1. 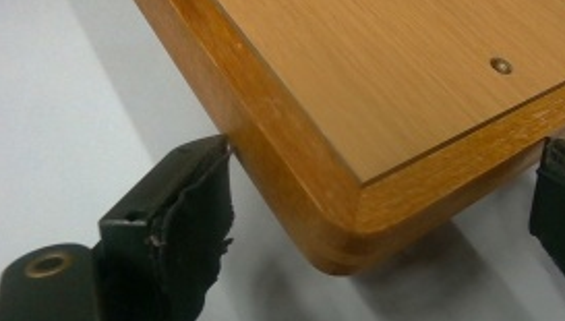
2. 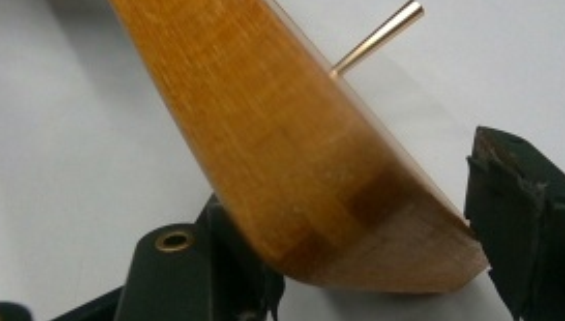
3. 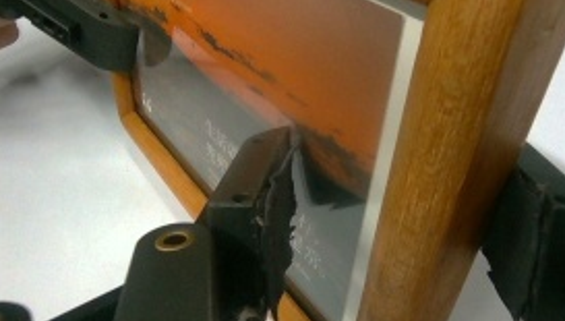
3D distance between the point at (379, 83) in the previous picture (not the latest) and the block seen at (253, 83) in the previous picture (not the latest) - 6.1 in.
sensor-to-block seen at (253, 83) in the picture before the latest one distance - 2.6 in.
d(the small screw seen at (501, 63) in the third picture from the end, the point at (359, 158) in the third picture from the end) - 1.7 in.
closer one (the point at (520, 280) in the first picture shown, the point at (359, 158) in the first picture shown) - The point at (359, 158) in the first picture shown.
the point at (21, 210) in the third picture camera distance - 8.6 in.
